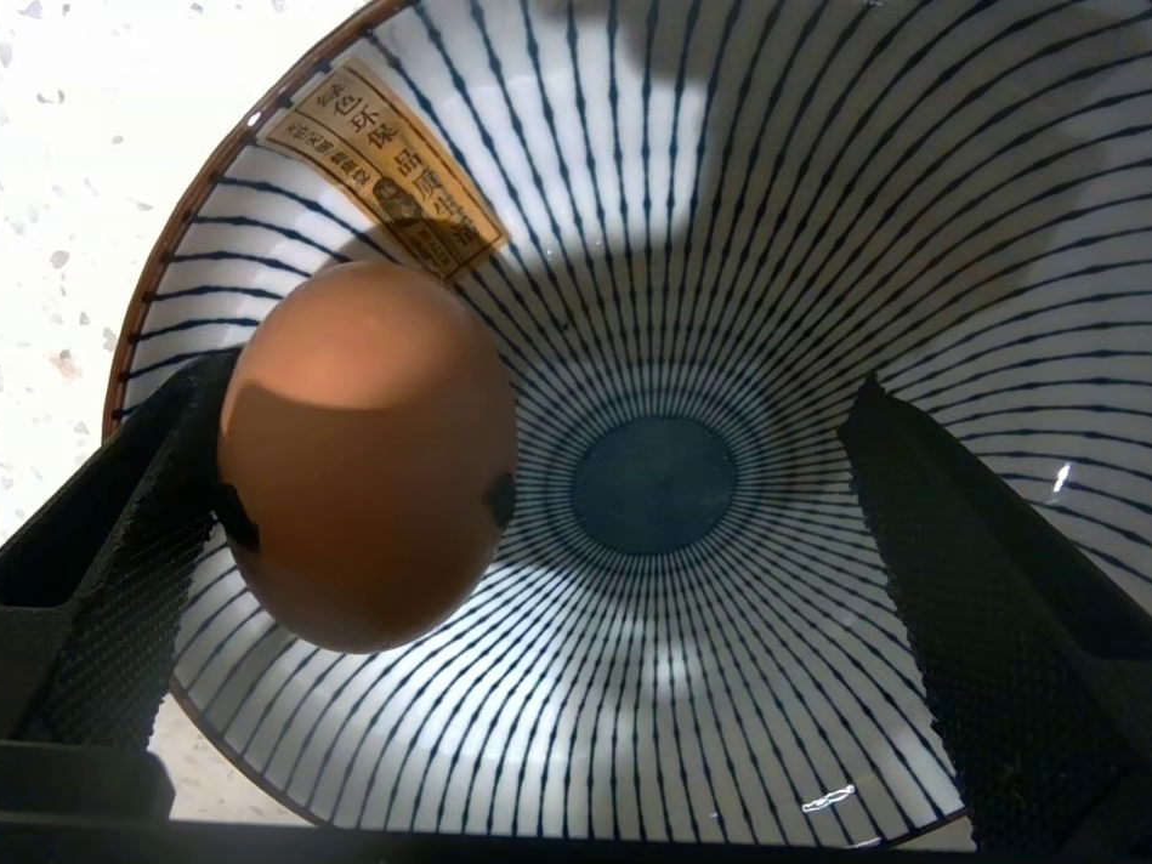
- Tell me the actual length of the tan sticker. Give it in millimeters.
- 35 millimetres, roughly.
- The egg and the striped bowl: which one is nearer to the camera?
- The egg is closer.
- the tan sticker, width
Give it in millimeters.
- It measures about 15 millimetres.
- Camera distance of the tan sticker? Give it in millimeters.
- 112 millimetres.
